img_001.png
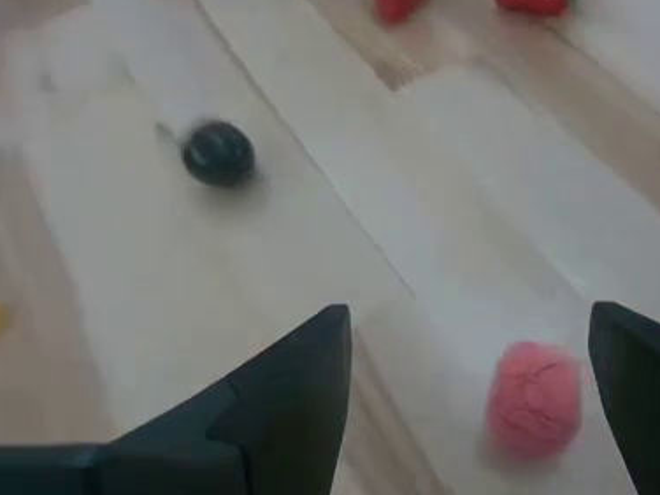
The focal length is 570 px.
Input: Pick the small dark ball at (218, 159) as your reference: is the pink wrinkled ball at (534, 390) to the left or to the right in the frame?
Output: Right.
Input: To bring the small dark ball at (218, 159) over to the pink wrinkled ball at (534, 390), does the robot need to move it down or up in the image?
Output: Down.
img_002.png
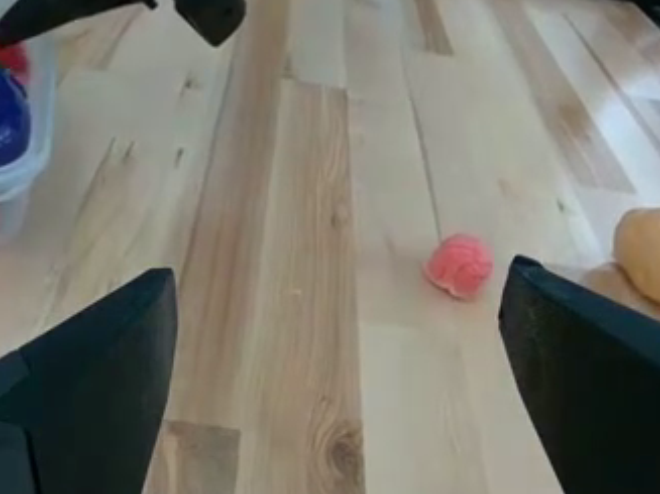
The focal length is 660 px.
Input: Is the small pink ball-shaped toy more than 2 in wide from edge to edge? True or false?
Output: False.
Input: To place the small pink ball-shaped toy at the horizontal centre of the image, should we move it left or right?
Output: Left.
